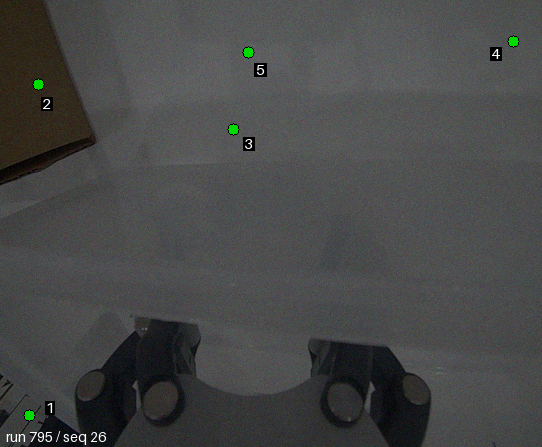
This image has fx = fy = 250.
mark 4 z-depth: 8.9 centimeters
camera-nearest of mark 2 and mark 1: mark 2
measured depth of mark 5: 10.9 centimeters
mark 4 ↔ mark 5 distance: 10.7 centimeters
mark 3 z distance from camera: 12.7 centimeters
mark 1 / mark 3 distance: 382.7 centimeters
